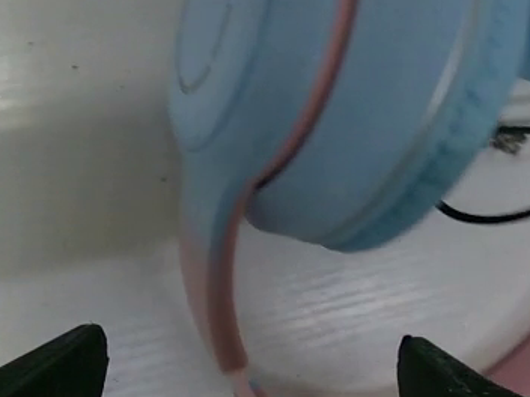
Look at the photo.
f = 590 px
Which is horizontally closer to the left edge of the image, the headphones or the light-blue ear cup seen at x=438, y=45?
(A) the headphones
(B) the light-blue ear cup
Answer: (A)
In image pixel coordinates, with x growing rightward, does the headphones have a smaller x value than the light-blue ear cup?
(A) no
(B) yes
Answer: (B)
